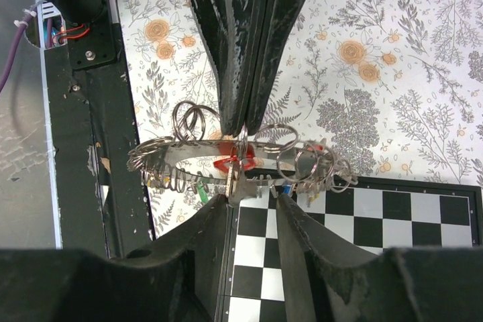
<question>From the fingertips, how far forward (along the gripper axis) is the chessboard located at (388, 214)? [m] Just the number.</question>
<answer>0.101</answer>
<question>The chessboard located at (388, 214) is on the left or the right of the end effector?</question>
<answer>right</answer>
